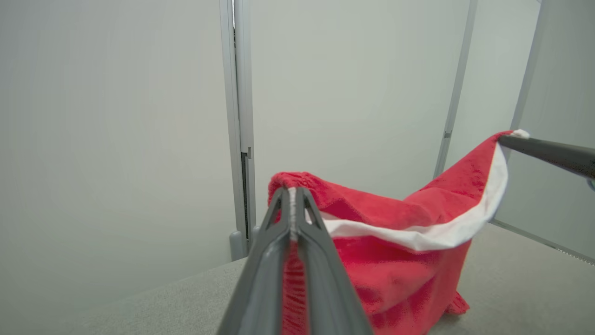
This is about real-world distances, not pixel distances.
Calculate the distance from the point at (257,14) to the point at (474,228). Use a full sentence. From the point at (257,14) to the point at (474,228) it is 0.632 m.
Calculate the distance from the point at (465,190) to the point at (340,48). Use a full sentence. From the point at (465,190) to the point at (340,48) it is 0.646 m.
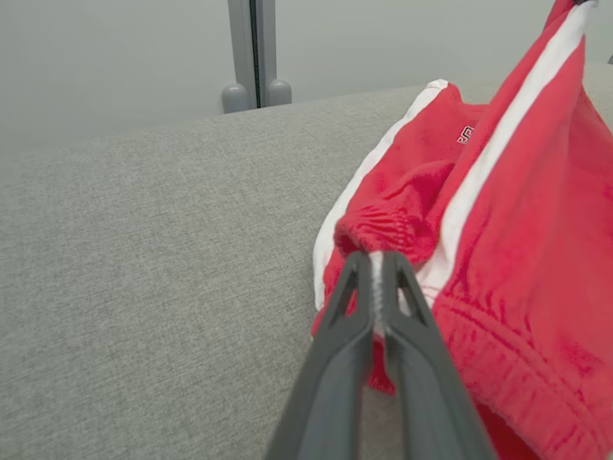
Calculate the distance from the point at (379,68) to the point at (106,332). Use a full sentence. From the point at (379,68) to the point at (106,332) it is 0.666 m.
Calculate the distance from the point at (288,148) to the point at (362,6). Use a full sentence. From the point at (288,148) to the point at (362,6) it is 0.457 m.
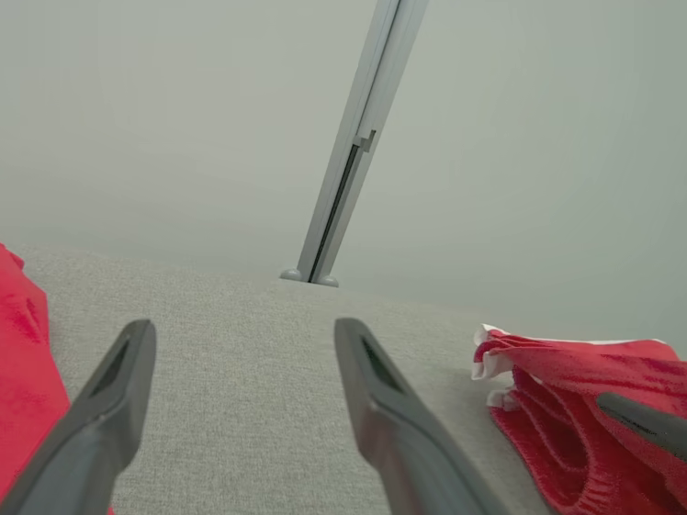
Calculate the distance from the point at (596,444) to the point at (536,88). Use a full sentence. From the point at (596,444) to the point at (536,88) it is 0.670 m.
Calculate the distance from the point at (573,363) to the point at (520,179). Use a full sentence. From the point at (573,363) to the point at (520,179) it is 0.634 m.
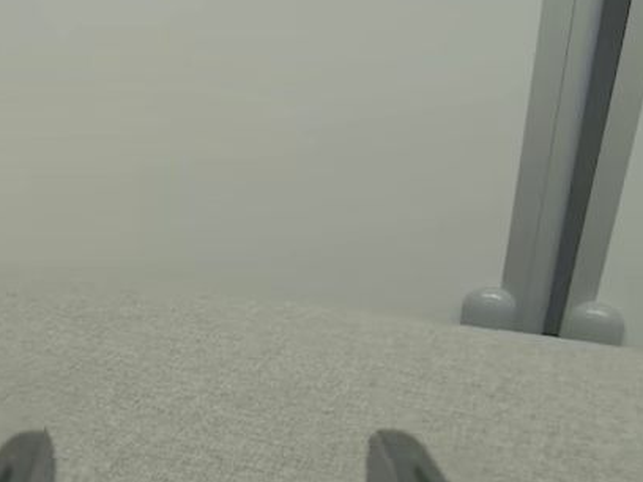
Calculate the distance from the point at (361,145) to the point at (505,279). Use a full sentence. From the point at (361,145) to the point at (505,279) it is 0.142 m.
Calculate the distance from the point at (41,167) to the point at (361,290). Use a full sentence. From the point at (41,167) to the point at (361,290) it is 0.302 m.
